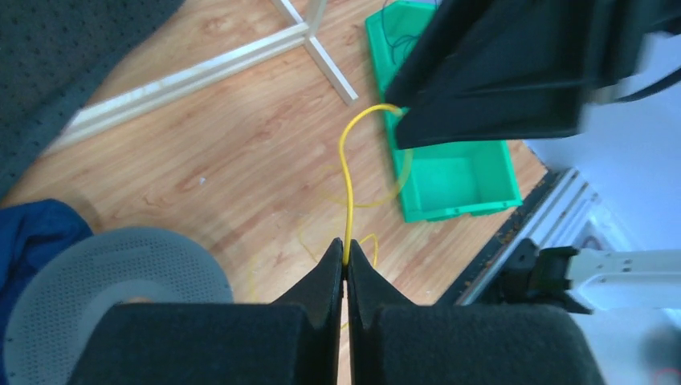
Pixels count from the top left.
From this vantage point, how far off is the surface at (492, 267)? About 57.7 centimeters.
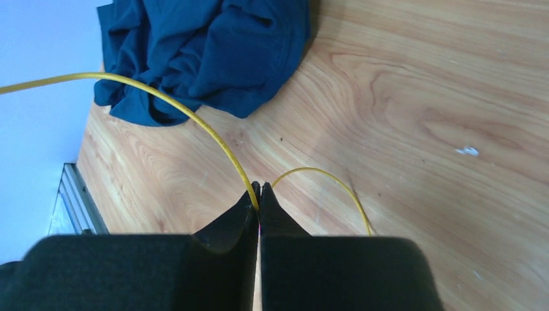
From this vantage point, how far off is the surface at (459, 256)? About 15.3 centimeters.
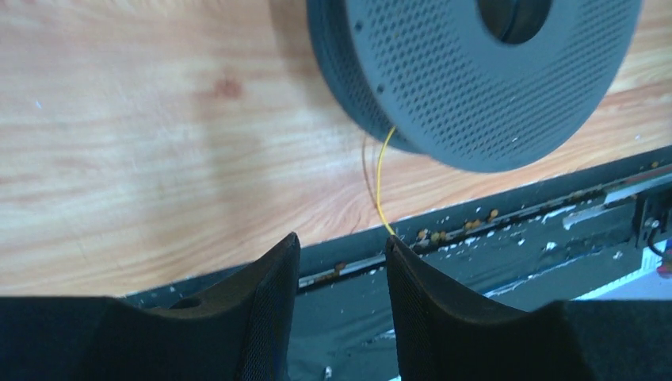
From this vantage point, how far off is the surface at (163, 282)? About 22.4 centimeters.
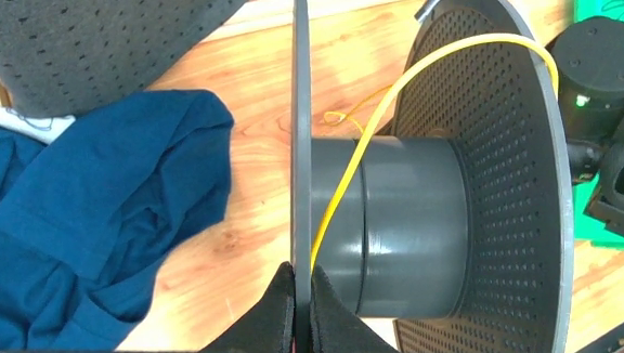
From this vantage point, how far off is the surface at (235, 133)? About 49.6 centimeters.
